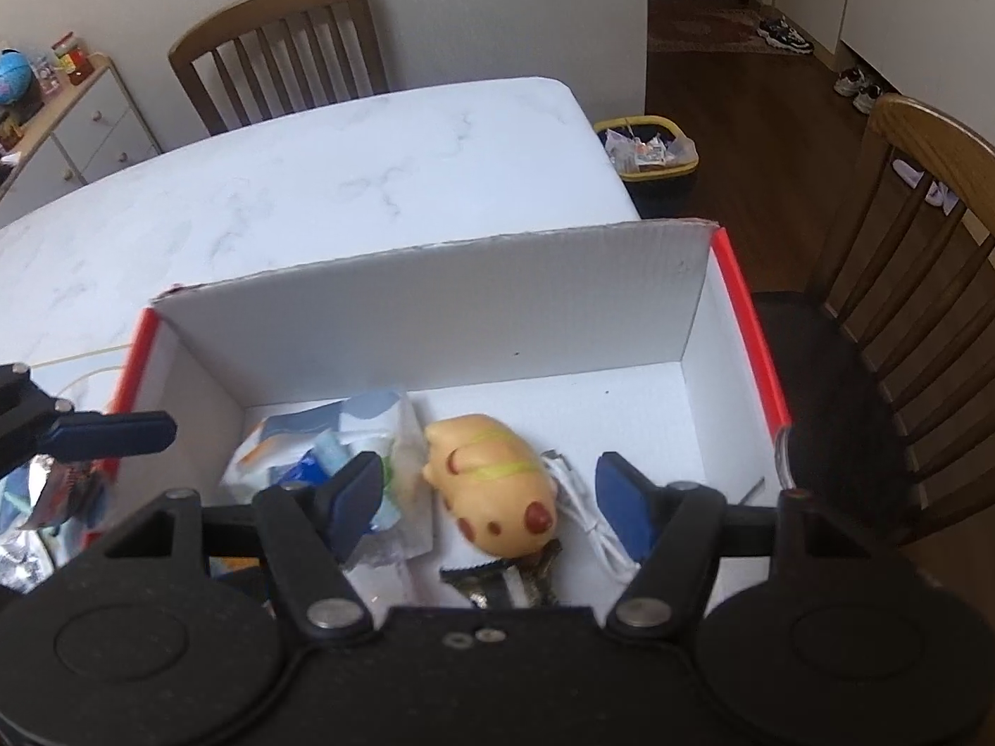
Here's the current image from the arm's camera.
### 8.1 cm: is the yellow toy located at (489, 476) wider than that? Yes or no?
no

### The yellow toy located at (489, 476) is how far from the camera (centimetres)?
21.7

